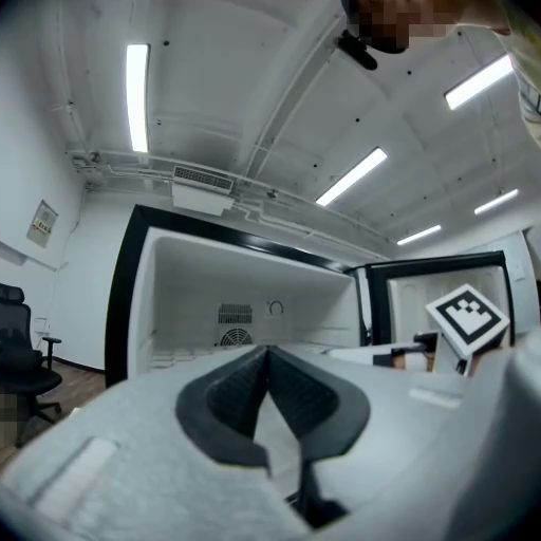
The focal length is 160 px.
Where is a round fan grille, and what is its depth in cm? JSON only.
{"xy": [232, 339], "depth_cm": 34.3}
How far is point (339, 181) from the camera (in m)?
1.855
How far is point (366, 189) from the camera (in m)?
2.702
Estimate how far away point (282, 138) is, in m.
1.936
